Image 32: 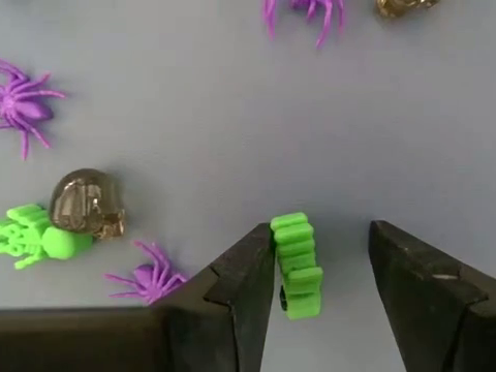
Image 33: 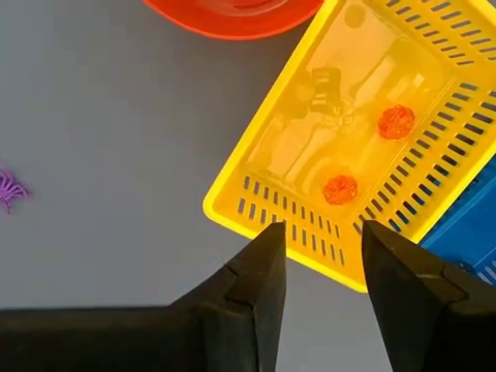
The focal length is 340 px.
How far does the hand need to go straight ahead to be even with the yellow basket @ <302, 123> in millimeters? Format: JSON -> {"answer_mm": 115}
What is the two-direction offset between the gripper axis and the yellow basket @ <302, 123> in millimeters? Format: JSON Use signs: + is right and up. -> {"right_mm": -2, "up_mm": 19}
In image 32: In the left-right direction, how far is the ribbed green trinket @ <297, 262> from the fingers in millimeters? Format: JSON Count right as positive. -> {"right_mm": -8}
